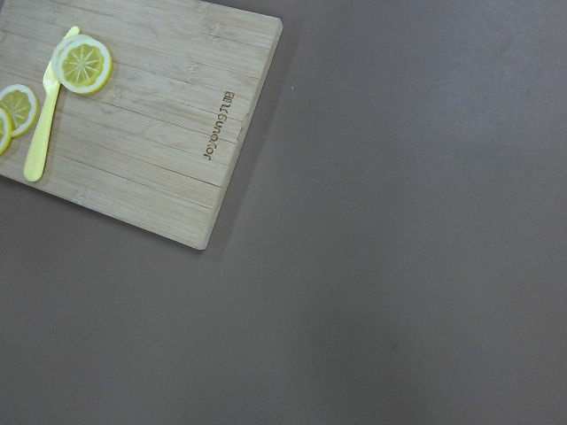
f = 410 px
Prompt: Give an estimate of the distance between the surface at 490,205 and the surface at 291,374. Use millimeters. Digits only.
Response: 233

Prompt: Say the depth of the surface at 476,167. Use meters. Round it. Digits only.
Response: 0.36

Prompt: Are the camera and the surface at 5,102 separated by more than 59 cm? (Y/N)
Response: N

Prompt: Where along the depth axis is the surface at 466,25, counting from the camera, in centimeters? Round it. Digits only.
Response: 38

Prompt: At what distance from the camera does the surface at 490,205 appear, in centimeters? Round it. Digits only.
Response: 36

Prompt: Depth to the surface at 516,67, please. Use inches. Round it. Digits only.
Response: 14

